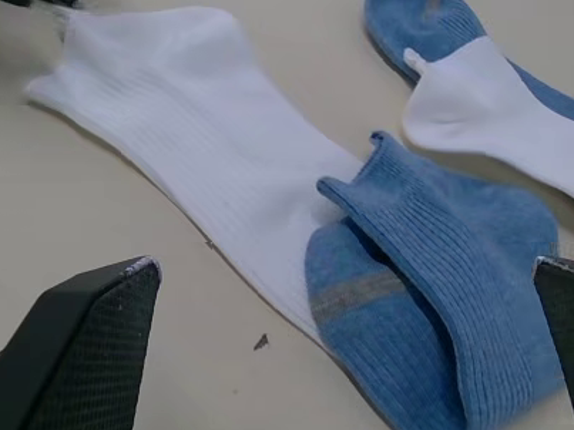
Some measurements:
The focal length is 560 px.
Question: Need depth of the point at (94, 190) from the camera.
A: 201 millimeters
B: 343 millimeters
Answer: A

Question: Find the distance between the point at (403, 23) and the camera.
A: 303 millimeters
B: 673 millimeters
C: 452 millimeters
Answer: A

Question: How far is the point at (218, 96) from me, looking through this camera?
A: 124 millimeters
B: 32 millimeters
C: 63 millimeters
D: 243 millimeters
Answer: D

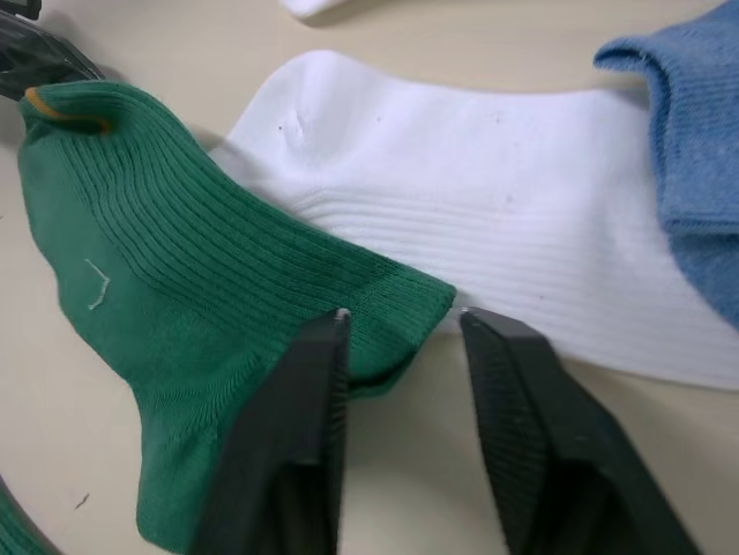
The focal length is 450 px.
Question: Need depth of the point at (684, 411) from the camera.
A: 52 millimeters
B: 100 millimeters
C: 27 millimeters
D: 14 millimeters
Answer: B

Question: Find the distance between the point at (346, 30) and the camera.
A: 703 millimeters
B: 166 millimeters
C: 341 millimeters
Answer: B

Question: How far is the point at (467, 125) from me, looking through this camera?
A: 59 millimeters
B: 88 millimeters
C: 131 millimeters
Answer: C

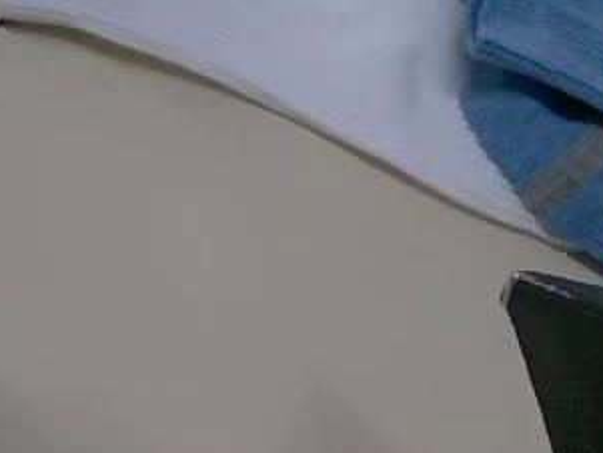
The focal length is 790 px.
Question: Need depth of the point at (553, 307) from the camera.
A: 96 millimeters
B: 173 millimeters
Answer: A

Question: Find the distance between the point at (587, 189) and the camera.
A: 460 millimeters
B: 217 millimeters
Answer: B

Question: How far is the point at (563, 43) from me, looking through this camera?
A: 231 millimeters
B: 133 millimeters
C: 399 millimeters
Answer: A

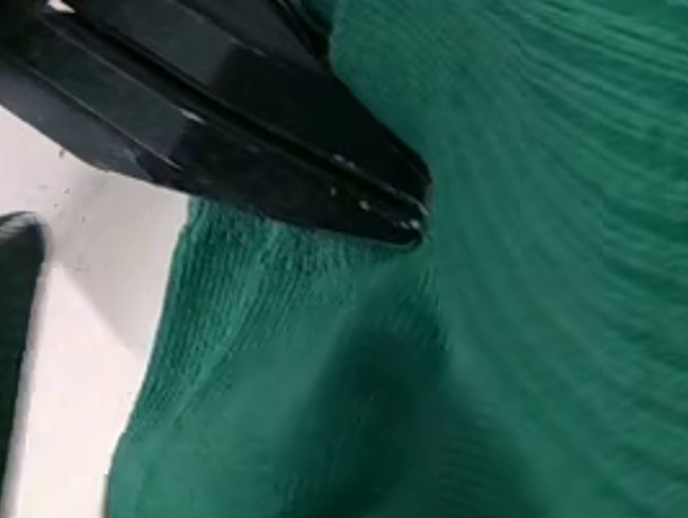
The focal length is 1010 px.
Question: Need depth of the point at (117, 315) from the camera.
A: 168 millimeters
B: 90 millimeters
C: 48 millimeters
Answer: A

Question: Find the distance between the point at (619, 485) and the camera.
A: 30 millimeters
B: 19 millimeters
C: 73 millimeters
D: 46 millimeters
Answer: C

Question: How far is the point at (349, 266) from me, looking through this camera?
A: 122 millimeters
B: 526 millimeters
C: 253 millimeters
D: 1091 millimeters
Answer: A

